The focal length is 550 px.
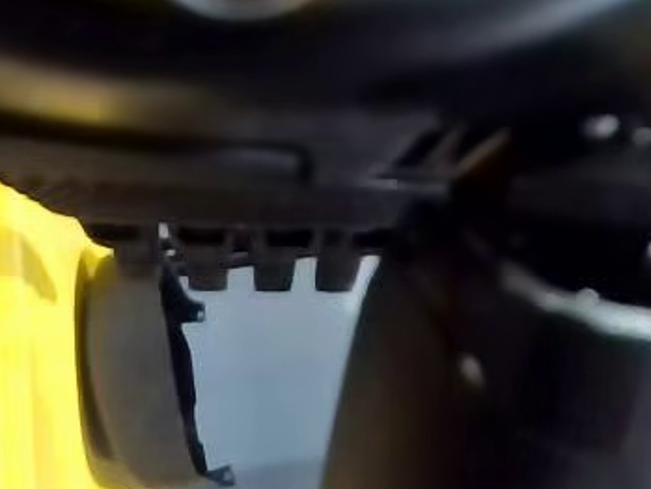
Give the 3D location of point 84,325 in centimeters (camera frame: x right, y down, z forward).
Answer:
(-10.1, 3.4, 22.3)

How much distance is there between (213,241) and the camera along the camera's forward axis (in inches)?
3.96

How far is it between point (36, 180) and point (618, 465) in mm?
62

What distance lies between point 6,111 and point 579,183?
5.2 centimetres

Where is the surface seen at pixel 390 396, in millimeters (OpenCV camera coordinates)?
(7, 17, 61)

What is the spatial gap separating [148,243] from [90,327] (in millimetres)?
144

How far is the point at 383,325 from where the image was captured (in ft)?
0.220

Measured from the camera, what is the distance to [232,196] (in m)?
0.062

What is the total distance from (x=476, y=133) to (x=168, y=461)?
0.689 ft

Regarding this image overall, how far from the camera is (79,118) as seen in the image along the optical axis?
50 mm

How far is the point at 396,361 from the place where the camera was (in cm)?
6.1

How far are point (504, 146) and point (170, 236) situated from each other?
5.9 centimetres

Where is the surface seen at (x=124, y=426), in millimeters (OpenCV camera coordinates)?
(-83, 75, 215)

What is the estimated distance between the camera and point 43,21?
0.046m

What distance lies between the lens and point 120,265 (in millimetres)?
239

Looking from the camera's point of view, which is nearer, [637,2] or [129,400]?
[637,2]

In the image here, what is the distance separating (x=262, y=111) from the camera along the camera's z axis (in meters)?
0.053

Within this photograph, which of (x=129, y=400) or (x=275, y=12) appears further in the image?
(x=129, y=400)

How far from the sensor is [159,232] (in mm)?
96

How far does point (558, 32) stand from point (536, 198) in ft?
0.045
